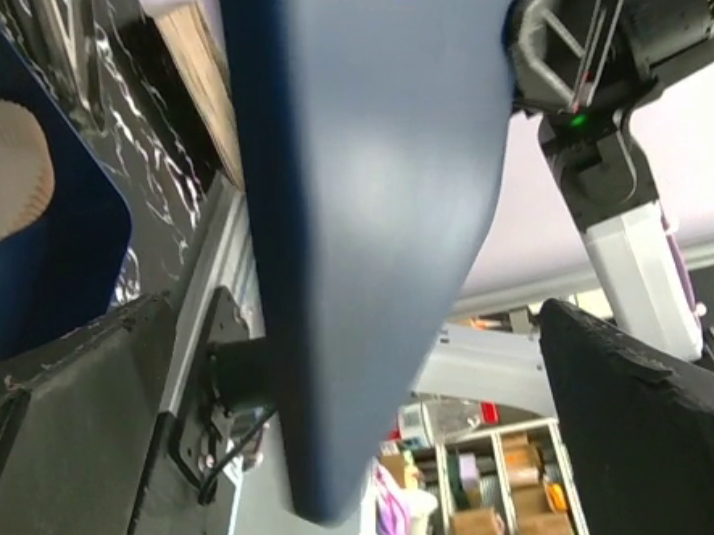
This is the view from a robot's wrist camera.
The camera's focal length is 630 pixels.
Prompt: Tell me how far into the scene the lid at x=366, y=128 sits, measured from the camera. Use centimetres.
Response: About 11.9 cm

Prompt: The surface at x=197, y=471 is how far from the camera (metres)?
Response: About 0.506 m

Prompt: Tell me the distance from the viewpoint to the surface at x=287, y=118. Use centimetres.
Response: About 9.3 cm

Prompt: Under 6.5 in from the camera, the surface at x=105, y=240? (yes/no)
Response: No

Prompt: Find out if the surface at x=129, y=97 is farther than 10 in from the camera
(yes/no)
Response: Yes

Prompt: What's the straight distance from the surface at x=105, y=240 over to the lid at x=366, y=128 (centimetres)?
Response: About 31.7 cm

